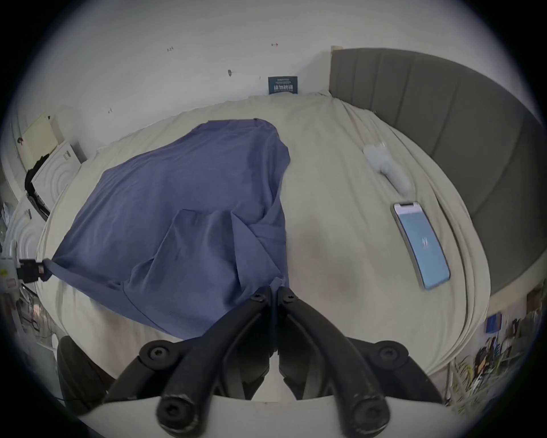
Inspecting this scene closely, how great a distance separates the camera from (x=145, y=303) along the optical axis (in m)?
0.14

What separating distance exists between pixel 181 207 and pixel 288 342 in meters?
0.24

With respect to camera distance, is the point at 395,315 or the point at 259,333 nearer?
the point at 259,333

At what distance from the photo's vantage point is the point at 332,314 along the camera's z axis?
0.458ft

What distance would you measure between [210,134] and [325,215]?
1.163 feet

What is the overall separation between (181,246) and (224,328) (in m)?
0.16

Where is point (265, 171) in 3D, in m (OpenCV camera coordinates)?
(-0.013, -0.078, 0.259)

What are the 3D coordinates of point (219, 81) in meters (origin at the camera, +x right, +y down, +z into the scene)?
(-0.320, -0.823, 0.699)

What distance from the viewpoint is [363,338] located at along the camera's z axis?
0.12 meters

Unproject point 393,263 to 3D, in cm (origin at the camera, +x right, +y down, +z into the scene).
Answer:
(15.1, 5.5, 16.3)

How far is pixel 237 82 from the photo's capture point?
724 mm

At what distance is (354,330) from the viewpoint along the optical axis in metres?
0.13

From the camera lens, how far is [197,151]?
318 millimetres

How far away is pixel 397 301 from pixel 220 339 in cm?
19.0

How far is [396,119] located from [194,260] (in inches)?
22.29

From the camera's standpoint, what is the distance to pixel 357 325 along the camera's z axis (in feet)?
0.42

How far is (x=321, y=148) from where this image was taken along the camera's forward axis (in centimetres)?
30.3

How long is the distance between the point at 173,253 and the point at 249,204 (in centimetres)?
12.4

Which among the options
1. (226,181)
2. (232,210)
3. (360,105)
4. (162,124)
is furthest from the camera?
(162,124)

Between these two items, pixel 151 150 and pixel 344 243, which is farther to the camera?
pixel 151 150

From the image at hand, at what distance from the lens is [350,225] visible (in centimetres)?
20.0

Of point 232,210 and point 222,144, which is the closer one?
point 232,210

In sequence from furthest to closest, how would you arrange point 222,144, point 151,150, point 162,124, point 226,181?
point 162,124, point 151,150, point 222,144, point 226,181
